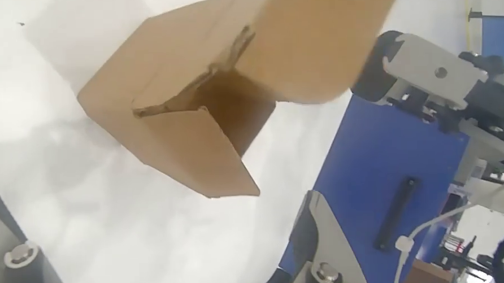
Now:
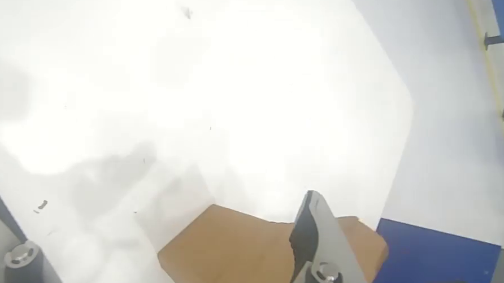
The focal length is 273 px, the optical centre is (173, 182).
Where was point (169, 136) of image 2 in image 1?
out of view
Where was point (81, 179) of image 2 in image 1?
out of view
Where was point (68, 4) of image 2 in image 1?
out of view
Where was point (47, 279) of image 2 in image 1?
on the gripper
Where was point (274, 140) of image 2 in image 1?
out of view
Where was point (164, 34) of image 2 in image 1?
out of view
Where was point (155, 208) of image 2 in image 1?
[56, 17]
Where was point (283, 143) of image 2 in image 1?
out of view
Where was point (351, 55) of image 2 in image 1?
out of view
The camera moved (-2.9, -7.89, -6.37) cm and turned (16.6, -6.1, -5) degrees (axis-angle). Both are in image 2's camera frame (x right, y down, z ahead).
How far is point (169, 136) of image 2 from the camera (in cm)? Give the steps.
In image 1: out of view, so can't triangulate
Depth ≈ 25.0 cm
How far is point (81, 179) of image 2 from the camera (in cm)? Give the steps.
In image 1: out of view, so can't triangulate
Depth ≈ 21.8 cm
